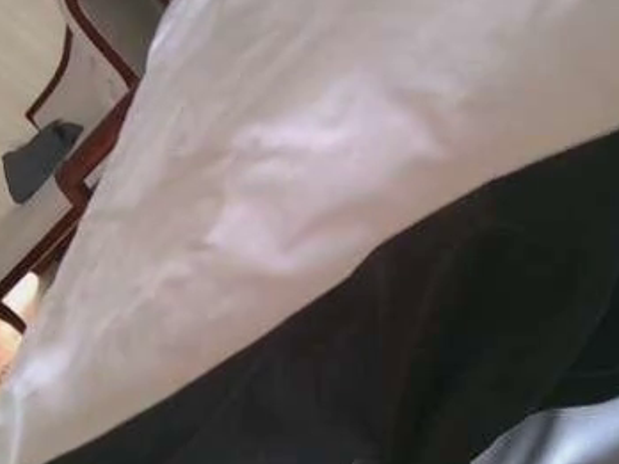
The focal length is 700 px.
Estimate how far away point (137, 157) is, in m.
0.86
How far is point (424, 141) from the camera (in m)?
0.39
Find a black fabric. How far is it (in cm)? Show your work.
Position in the image: (29, 164)
Opposite edges: (8, 184), (69, 123)
Apparent span = √((69 − 8)² + (184 − 123)²) = 86 px
Real span ≈ 44.9 cm
Distance from the camera = focal length × real span / apparent span = 700 × 44.9 / 86 = 365.5 cm
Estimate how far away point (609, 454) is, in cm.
19.9
